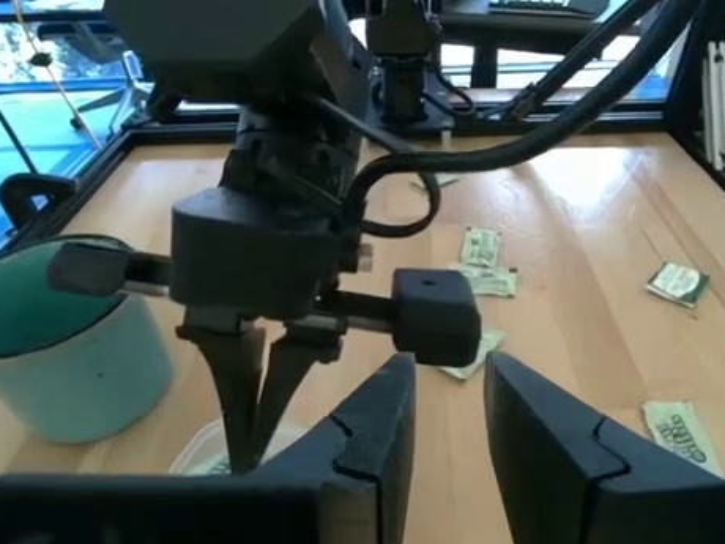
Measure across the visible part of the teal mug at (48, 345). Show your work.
Actual size ≈ 13.2 cm
Endpoints: (14, 250), (83, 440)
Size in pixels = sqrt((83 - 14)^2 + (440 - 250)^2) = 202 px
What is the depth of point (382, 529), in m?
0.065
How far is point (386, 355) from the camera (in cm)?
38.3
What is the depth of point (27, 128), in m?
2.870
